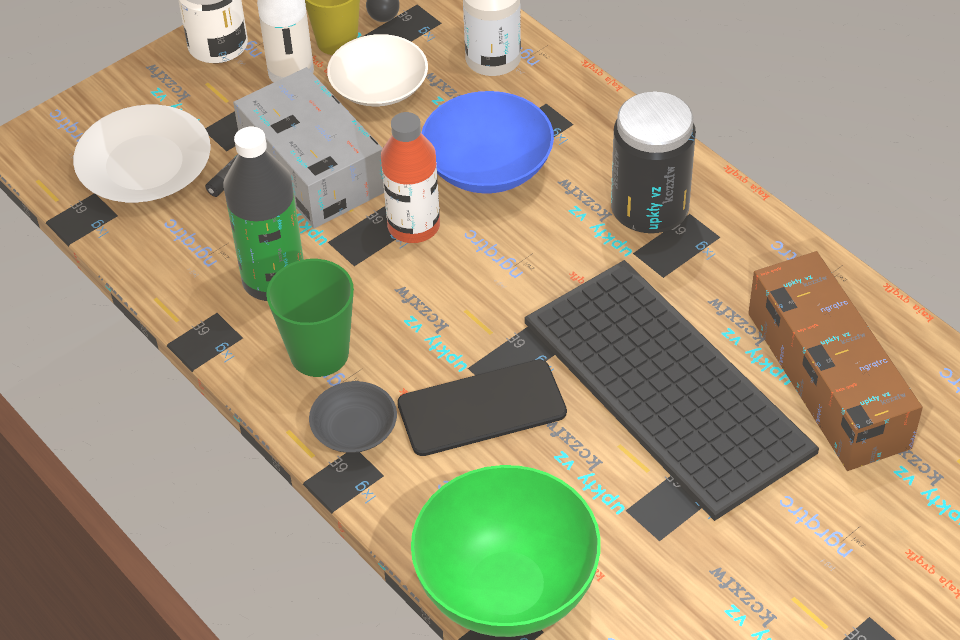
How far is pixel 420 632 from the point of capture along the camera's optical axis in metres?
2.425

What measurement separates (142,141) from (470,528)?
2.129 ft

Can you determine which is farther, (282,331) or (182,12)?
(182,12)

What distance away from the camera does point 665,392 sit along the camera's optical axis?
1841 millimetres

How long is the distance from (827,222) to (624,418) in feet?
3.707

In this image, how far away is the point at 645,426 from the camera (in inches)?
71.48

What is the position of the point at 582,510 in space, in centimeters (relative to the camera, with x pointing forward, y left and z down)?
(170.2, -9.3, 17.3)

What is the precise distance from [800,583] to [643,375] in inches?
10.50

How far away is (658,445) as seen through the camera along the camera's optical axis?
180.4 cm

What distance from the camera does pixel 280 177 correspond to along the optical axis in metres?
1.846

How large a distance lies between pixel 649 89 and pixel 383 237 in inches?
45.41

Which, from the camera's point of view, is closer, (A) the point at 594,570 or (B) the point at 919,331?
(A) the point at 594,570

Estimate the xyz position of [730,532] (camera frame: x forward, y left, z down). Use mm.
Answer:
(1756, -235, 199)

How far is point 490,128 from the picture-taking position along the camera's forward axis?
82.27 inches

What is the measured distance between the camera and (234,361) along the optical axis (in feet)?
6.242

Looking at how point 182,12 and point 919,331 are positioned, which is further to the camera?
point 182,12

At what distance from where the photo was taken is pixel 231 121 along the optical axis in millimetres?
2124
